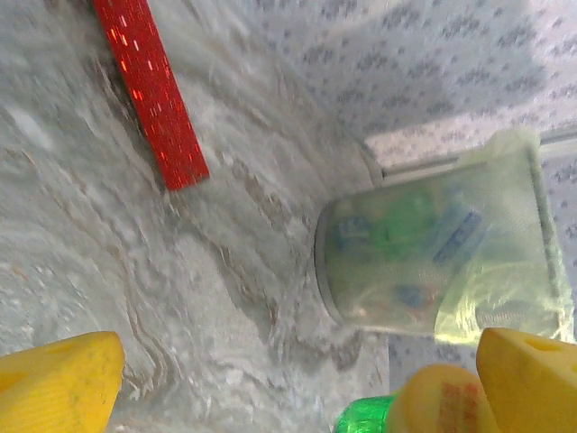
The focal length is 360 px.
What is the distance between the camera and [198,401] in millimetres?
311

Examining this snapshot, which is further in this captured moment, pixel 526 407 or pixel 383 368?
pixel 383 368

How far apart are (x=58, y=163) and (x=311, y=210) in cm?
34.2

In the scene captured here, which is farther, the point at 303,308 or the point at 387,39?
the point at 387,39

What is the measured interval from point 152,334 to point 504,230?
357 millimetres

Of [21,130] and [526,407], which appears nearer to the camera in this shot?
[526,407]

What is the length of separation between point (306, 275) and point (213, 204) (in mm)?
187

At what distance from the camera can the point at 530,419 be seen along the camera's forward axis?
0.074 metres

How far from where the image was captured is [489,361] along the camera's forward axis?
0.088 m

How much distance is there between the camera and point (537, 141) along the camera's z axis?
42.2 centimetres

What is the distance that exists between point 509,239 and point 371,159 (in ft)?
1.486

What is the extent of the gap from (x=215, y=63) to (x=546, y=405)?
408 millimetres

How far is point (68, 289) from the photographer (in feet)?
0.776

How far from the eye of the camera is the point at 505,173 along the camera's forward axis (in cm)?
40.2

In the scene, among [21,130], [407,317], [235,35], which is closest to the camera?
[21,130]

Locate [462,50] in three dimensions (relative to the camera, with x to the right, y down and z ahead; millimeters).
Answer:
(254, -250, 524)

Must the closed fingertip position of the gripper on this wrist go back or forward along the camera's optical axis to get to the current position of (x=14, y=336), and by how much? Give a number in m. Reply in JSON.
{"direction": "forward", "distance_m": 0.115}

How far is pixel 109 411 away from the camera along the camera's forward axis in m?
0.087

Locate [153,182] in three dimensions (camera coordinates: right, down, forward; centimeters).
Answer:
(-12.0, -3.0, 30.4)

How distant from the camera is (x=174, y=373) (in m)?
0.295

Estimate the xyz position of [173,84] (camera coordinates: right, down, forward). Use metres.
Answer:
(-0.098, -0.109, 0.288)

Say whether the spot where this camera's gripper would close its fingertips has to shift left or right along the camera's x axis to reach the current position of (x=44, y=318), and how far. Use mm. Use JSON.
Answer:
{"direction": "left", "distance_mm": 159}

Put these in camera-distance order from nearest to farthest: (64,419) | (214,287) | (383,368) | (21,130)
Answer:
1. (64,419)
2. (21,130)
3. (214,287)
4. (383,368)

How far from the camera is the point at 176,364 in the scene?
297 mm

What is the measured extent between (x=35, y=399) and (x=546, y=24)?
2.108ft

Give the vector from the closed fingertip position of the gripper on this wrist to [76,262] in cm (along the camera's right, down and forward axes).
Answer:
(-15.1, -0.3, 15.0)

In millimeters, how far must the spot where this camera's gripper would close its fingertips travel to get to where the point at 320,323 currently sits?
427
